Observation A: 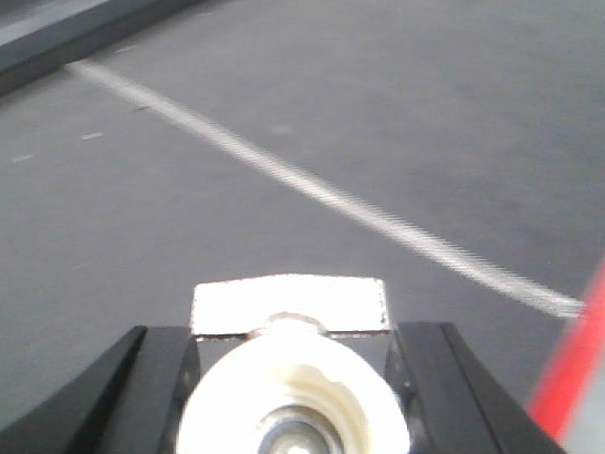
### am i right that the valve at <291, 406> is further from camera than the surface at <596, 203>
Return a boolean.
False

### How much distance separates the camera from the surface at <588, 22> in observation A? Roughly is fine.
98 cm.

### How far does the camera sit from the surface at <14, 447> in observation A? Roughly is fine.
8 cm.

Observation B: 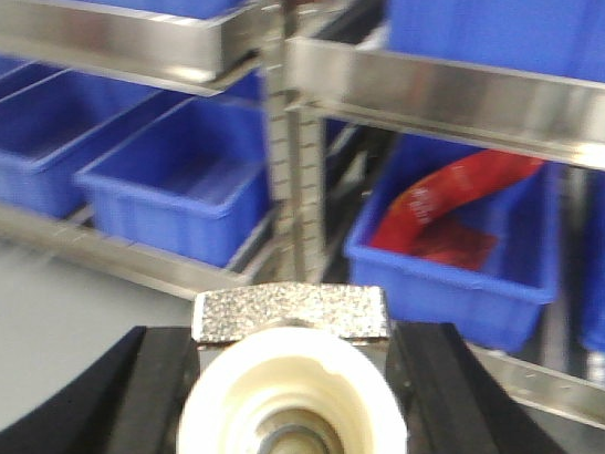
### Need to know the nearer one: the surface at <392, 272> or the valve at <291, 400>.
The valve at <291, 400>.

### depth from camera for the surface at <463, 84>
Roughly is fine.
67 cm.

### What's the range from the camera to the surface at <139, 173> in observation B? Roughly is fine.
131 cm.

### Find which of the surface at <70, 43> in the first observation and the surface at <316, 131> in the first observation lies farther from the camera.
The surface at <70, 43> in the first observation.

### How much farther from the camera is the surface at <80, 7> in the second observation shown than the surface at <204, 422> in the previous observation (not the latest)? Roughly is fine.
73 cm.

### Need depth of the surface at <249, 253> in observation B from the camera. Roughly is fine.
118 cm.

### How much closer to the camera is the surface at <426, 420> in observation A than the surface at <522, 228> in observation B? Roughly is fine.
116 cm.

